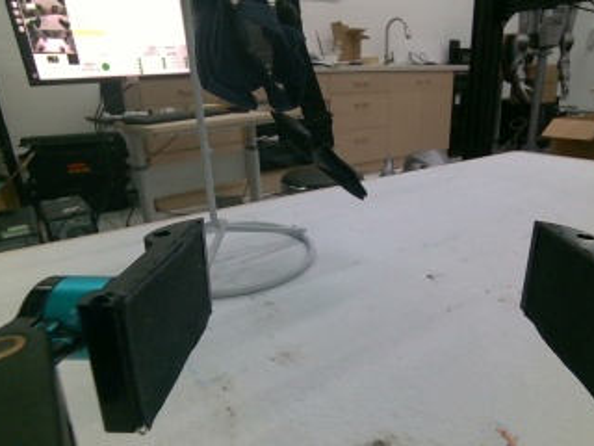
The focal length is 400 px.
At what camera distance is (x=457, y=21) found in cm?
351.6

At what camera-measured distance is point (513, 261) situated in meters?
0.296

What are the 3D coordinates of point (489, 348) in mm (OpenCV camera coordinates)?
(101, 66, 204)

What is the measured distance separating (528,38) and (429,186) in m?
3.457

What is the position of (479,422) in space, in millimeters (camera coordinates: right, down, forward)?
(76, 83, 161)

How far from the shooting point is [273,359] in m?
0.209

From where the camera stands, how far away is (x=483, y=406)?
16.9cm

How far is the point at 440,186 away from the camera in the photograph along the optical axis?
50.0 cm

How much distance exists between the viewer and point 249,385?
193mm

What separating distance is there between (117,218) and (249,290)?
2494mm

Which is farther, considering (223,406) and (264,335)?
(264,335)

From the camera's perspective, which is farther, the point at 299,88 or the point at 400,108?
the point at 400,108

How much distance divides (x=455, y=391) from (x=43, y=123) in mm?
3115

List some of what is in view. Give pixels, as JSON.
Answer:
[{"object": "bow ties", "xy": [275, 64]}]

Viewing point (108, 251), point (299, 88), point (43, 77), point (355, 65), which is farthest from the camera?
point (355, 65)

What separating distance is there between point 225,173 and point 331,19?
5.613 ft

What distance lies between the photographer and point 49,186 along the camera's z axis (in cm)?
246.2

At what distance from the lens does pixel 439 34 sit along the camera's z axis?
3.469 meters
